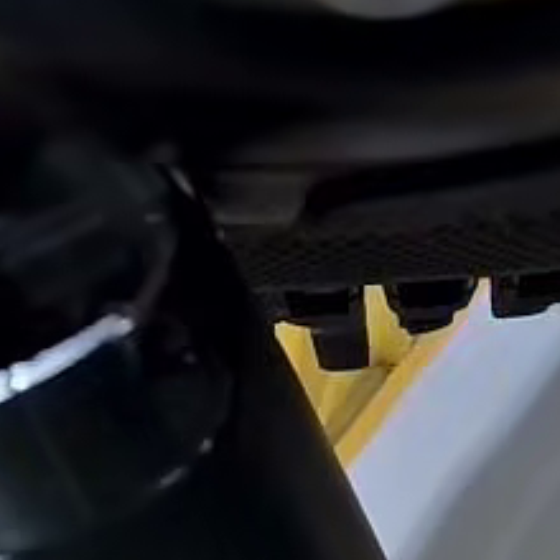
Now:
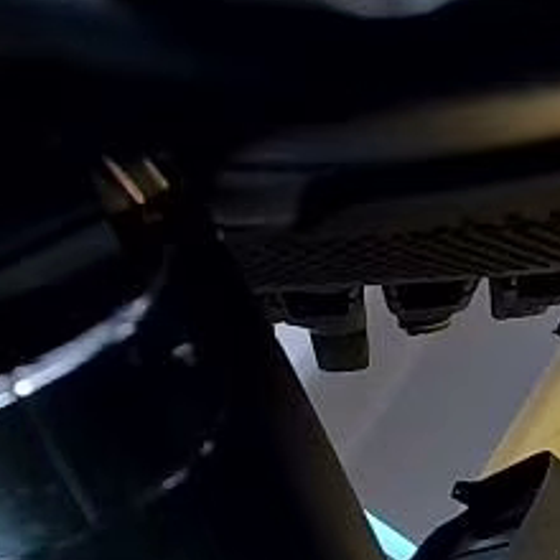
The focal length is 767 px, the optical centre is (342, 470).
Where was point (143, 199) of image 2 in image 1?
on the gripper
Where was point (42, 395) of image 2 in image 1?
on the gripper
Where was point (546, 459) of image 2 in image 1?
out of view
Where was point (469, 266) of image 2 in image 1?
on the gripper
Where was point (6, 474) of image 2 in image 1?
on the gripper
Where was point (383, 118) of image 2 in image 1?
on the gripper
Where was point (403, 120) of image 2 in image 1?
on the gripper
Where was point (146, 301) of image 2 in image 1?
on the gripper
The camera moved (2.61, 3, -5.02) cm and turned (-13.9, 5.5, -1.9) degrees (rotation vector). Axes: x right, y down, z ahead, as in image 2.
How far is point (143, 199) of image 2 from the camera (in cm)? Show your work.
Match in image 1: it moves with the camera, so can't triangulate
Depth by eye ≈ 5.6 cm
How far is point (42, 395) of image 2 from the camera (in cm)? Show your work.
Match in image 1: it moves with the camera, so can't triangulate
Depth by eye ≈ 5.4 cm
